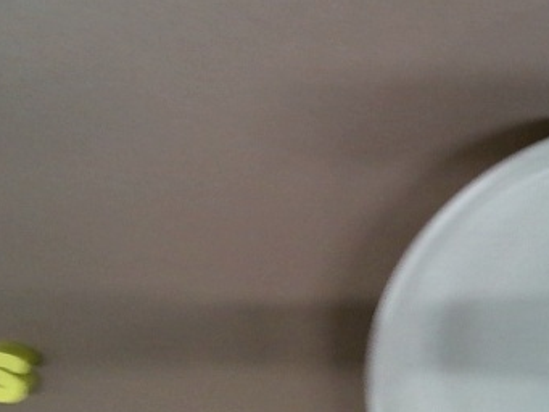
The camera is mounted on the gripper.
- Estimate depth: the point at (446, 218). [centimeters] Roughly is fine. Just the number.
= 21
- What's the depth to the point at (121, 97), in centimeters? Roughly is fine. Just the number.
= 24
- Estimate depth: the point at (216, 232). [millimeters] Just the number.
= 249
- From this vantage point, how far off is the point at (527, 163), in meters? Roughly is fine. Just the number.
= 0.21
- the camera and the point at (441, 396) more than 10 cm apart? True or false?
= true
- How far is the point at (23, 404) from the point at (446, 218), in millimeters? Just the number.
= 199
